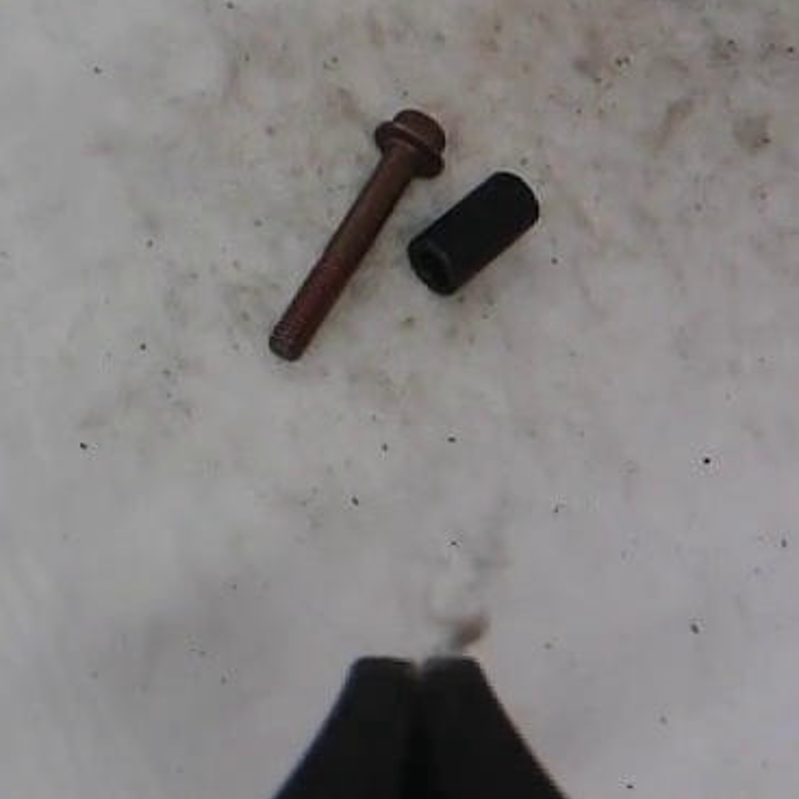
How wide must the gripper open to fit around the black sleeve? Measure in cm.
Approximately 1.7 cm
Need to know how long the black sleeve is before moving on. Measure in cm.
Approximately 3.8 cm
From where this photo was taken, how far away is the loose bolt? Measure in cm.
Approximately 27.5 cm
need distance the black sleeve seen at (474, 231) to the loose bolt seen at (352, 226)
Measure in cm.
Approximately 3.2 cm
